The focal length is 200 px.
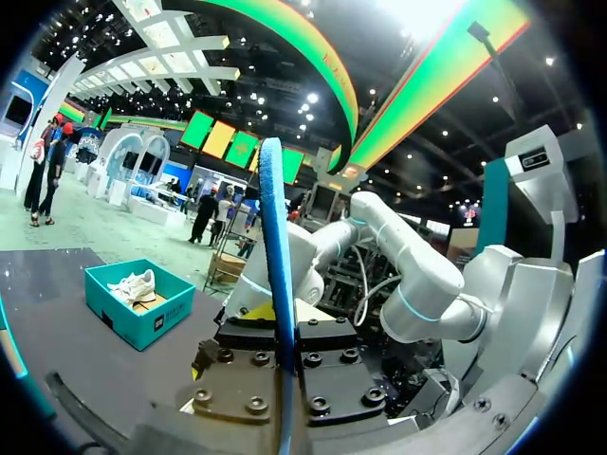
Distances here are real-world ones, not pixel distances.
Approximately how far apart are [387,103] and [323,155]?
325.7 cm

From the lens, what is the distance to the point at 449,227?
574.7 cm

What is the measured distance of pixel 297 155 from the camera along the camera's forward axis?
6719 mm

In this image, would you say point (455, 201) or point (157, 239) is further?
point (455, 201)

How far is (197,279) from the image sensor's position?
9.455ft

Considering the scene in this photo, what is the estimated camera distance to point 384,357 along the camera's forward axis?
81.26 inches

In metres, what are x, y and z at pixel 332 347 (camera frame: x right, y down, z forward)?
(0.016, 0.053, 0.077)

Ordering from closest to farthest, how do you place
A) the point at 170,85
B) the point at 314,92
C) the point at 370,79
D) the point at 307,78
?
the point at 370,79 → the point at 307,78 → the point at 314,92 → the point at 170,85

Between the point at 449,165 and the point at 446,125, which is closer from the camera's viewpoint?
the point at 446,125

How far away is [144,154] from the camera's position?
15.437ft

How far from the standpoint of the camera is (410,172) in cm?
598.0

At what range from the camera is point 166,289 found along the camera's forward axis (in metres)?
0.72

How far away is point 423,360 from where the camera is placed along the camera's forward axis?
55.49 inches

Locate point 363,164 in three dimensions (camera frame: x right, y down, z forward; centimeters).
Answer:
(220.0, -205.7, 613.7)

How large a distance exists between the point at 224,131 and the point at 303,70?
383.9 cm

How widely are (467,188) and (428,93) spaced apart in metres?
4.14

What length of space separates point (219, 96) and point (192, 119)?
5.077 ft

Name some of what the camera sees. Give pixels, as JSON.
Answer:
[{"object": "insole", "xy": [276, 246]}]
